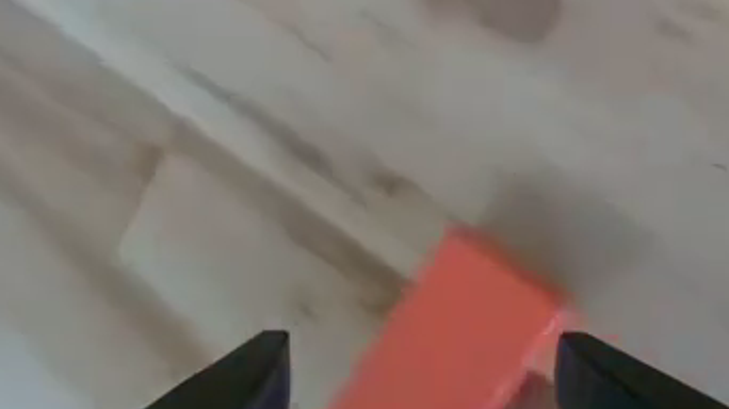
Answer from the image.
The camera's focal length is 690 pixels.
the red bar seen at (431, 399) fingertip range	4 cm
